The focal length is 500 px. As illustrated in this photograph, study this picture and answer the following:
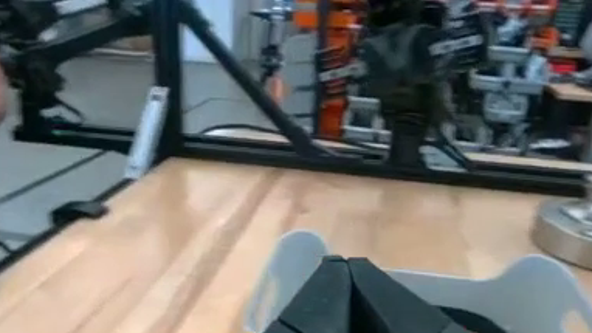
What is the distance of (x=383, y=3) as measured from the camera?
556 mm

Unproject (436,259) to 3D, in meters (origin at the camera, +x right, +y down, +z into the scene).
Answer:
(0.133, 0.088, 0.473)

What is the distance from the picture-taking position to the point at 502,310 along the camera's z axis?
1.104 feet

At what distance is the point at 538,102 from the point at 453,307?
176.8 centimetres

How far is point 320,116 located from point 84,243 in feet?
6.072

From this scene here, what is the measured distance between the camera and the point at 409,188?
0.639 meters

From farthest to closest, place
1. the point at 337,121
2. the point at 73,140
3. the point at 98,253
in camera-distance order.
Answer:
1. the point at 337,121
2. the point at 73,140
3. the point at 98,253

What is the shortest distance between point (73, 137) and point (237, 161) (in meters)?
0.252

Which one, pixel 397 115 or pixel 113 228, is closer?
pixel 113 228

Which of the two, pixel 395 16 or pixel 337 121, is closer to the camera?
pixel 395 16

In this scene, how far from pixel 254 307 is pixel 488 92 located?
1793mm

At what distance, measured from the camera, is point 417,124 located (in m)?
0.667

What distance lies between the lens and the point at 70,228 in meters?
0.497

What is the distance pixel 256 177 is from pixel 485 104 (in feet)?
4.829

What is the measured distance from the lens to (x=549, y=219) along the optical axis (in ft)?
1.638

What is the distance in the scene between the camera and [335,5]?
2207mm

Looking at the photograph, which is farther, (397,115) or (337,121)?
(337,121)

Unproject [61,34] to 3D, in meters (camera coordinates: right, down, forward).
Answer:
(-0.322, -0.180, 0.697)

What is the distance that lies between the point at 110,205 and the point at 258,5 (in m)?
4.204

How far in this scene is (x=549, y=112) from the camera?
6.303 feet

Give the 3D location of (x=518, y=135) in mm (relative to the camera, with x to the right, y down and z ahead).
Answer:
(833, -115, 1887)

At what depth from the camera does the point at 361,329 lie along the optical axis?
0.083 meters

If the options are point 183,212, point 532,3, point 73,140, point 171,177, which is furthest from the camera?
point 532,3
